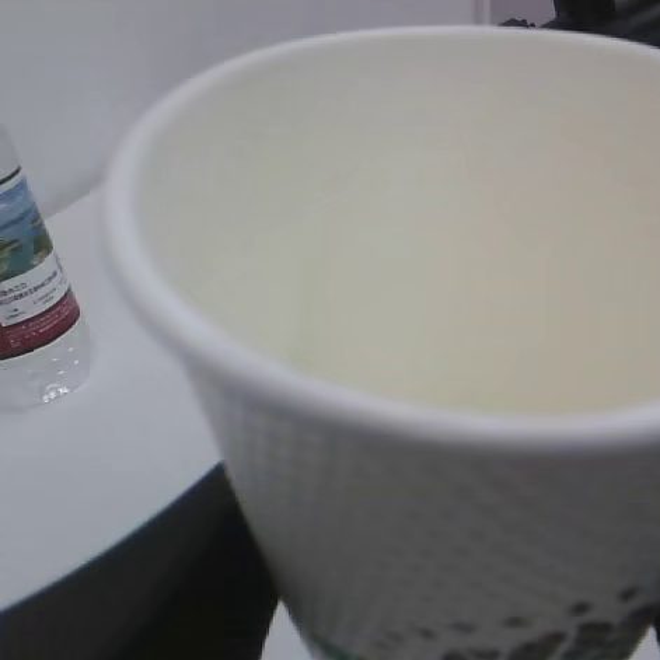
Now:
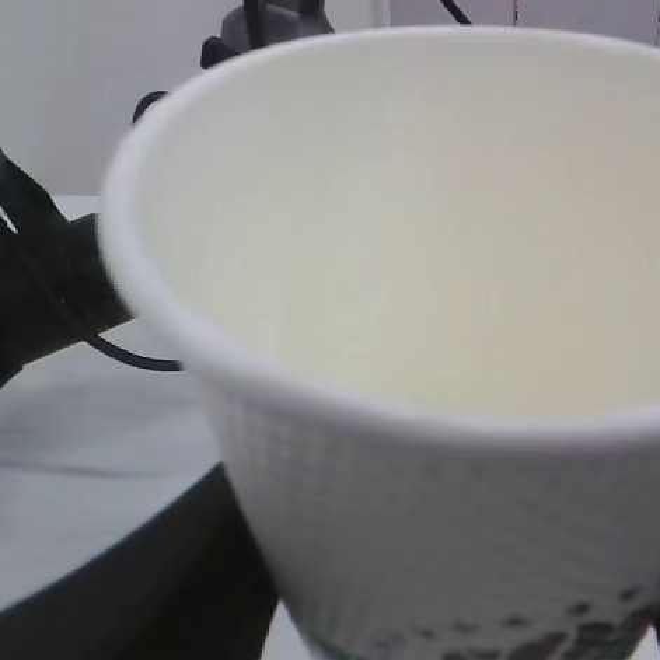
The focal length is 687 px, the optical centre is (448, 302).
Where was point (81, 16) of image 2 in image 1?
out of view
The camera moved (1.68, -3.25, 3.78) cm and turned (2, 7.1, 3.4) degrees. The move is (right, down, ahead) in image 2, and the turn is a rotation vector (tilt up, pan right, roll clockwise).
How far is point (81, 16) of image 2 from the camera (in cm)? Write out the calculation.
Match in image 1: out of view, so can't triangulate
Depth: about 62.1 cm
